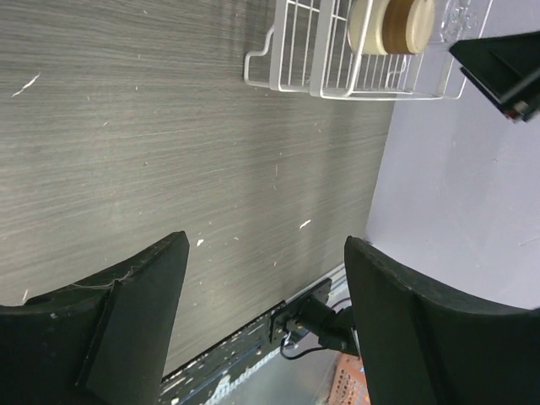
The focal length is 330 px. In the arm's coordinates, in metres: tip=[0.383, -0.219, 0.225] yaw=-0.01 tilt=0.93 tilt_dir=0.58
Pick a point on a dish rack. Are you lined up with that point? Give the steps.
Dish rack: at (317, 67)
Spot straight below the gripper: (82, 153)
Error right in the picture ≈ 0.182 m
Error up in the picture ≈ 0.069 m
Picture right, in the arm's axes = (cos(yaw), sin(yaw)) = (cos(-0.01), sin(-0.01)) = (1.000, -0.010)
Picture up, in the arm's axes = (-sin(yaw), cos(yaw)) = (0.010, 1.000)
Move = error right × picture right + error up × picture up = 0.182 × (1.000, -0.010) + 0.069 × (0.010, 1.000) = (0.183, 0.067) m
Goal = tip + move = (0.383, -0.219) + (0.183, 0.067) = (0.566, -0.152) m
Distance to move = √(0.183² + 0.067²) = 0.195 m
Lined up (within 0.02 m)? 0.195 ≥ 0.02, so no
